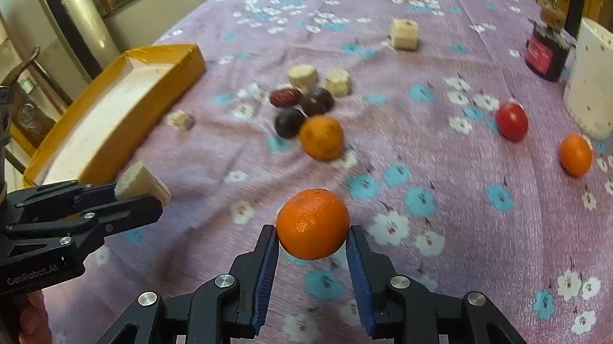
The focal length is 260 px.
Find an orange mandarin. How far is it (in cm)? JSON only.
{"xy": [313, 223], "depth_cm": 10.6}
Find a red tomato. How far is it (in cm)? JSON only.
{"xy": [512, 121], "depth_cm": 15.7}
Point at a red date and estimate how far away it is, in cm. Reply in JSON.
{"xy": [285, 98], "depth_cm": 23.0}
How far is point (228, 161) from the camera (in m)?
0.21
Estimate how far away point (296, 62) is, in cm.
28.1
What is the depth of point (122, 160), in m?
0.24
